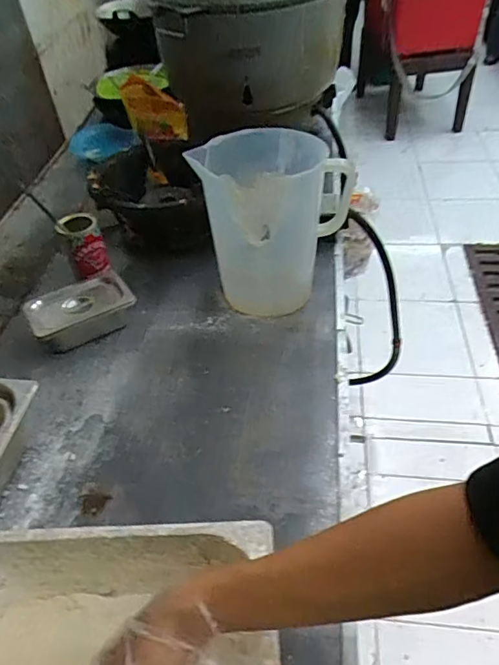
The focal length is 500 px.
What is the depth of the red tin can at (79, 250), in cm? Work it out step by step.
Edge pixels: (71, 214), (97, 275)
Real span ≈ 12.4 cm
Span in the image = sqrt((97 - 71)^2 + (275 - 214)^2) = 66 px
Depth = focal length * real span / span in the image = 500 * 12.4 / 66 = 93.9 cm
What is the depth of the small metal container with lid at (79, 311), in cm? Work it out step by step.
Edge pixels: (31, 332), (133, 293)
Real span ≈ 19.5 cm
Span in the image = sqrt((133 - 31)^2 + (332 - 293)^2) = 109 px
Depth = focal length * real span / span in the image = 500 * 19.5 / 109 = 89.4 cm
